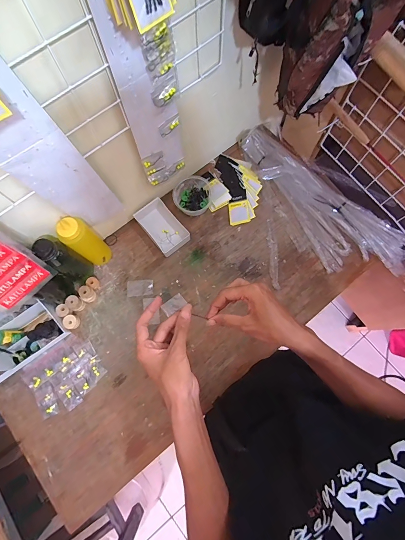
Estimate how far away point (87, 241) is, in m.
0.632
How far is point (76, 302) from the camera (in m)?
0.687
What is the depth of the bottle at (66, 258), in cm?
65.4
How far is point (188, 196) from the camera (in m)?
0.733
